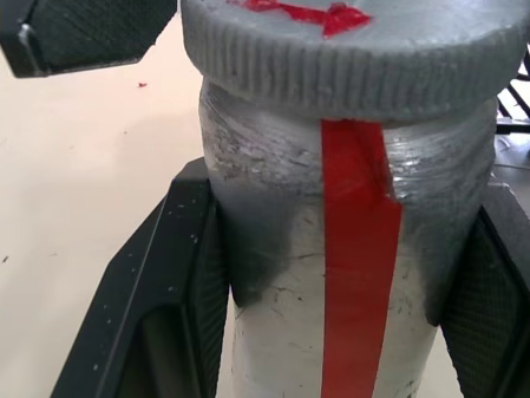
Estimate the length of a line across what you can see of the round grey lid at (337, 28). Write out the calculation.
True span ≈ 4.4 cm
Opposite edges: (183, 28), (529, 28)
Span in pixels = 529 − 183 = 346 px
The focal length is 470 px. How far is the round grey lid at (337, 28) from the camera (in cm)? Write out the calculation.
Distance = focal length × true span ÷ span in pixels = 470 × 4.4 ÷ 346 = 6.0 cm
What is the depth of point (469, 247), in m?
0.07
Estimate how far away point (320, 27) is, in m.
0.05
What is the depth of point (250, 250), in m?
0.07
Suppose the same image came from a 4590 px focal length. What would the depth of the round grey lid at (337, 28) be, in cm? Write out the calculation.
Distance = focal length × true span ÷ span in pixels = 4590 × 4.4 ÷ 346 = 58.4 cm
